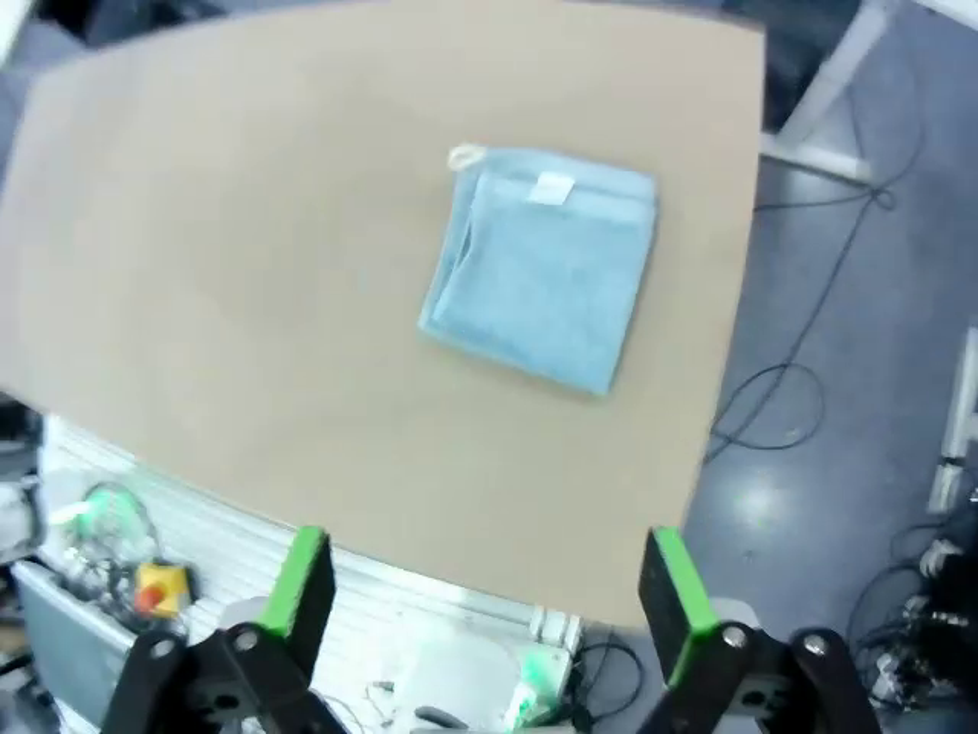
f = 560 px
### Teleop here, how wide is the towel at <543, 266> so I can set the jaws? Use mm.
~178 millimetres

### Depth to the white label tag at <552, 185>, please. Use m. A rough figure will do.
~0.46 metres

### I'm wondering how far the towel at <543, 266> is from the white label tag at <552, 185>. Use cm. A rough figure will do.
~7 centimetres

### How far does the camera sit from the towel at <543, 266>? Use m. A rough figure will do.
~0.46 metres

